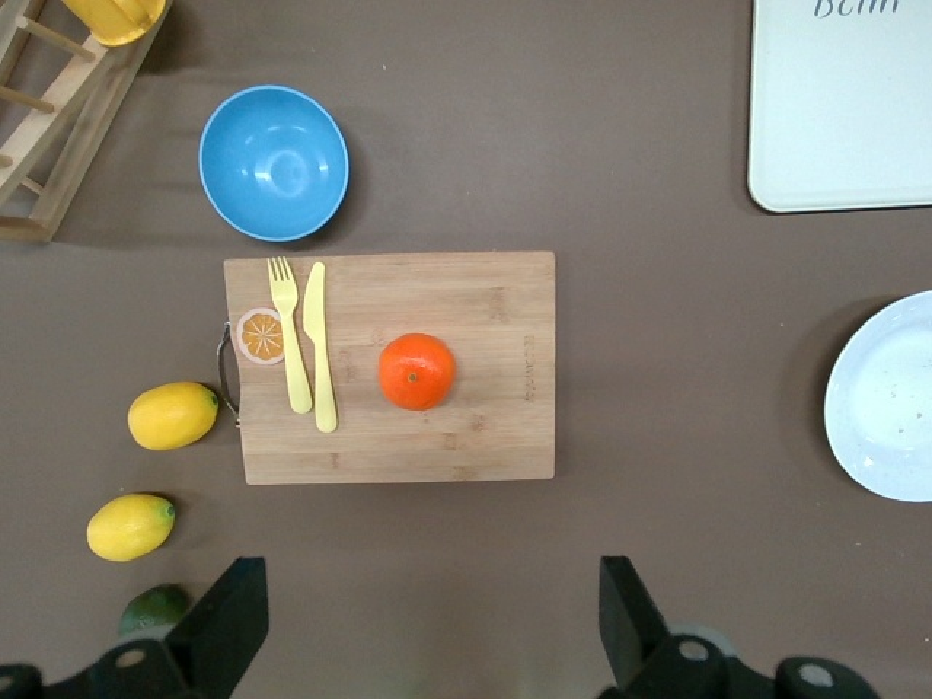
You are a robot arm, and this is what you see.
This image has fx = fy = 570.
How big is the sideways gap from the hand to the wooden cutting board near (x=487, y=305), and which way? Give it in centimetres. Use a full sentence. The left-right offset of the wooden cutting board near (x=487, y=305) with respect to the end effector is 2.6 cm to the right.
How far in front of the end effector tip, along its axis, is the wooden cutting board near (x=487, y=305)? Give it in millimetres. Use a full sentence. Moving straight along its axis, the tool tip reaches the level of the wooden cutting board near (x=487, y=305) after 410 mm.
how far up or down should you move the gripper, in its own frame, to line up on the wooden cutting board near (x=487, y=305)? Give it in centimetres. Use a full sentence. The up/down offset of the wooden cutting board near (x=487, y=305) from the tool axis, in the gripper frame, is 7.7 cm up.
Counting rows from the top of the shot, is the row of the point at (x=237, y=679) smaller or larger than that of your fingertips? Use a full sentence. The row number is larger for the point at (x=237, y=679).
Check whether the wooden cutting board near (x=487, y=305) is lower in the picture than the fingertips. No.
